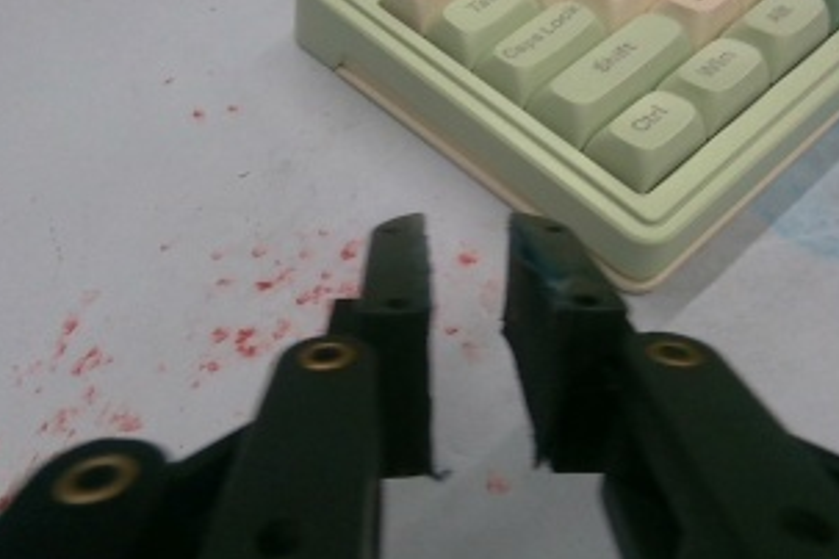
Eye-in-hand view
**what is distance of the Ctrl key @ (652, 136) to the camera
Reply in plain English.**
5.1 inches.

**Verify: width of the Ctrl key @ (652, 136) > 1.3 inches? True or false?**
False.

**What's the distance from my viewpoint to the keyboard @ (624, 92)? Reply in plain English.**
The camera is 5.5 inches from the keyboard @ (624, 92).

